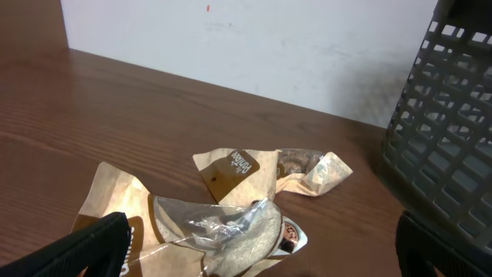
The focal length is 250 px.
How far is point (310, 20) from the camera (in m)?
0.514
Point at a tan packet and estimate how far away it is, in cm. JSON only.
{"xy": [247, 175], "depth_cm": 29.7}
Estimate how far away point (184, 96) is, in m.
0.534
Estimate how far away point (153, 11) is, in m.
0.558
